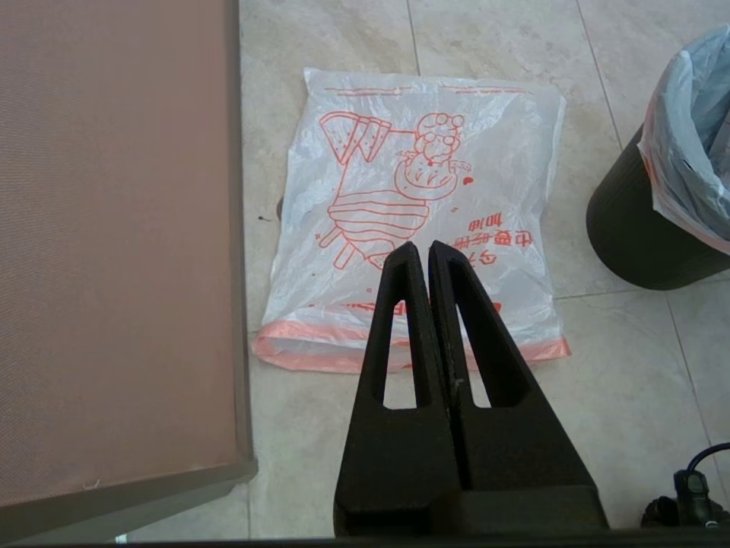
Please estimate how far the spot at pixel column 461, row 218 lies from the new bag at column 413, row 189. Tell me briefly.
roughly 9.2 cm
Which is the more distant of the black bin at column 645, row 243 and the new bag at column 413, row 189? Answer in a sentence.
The farther one is the new bag.
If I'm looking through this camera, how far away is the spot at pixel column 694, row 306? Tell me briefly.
Estimated at 68.9 cm.
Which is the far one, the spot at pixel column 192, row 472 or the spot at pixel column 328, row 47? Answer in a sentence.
The farther one is the spot at pixel column 328, row 47.
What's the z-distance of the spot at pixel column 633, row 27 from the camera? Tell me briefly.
Roughly 88.5 cm from the viewpoint.
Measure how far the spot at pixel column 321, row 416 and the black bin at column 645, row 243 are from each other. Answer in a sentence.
That's roughly 47.6 cm.
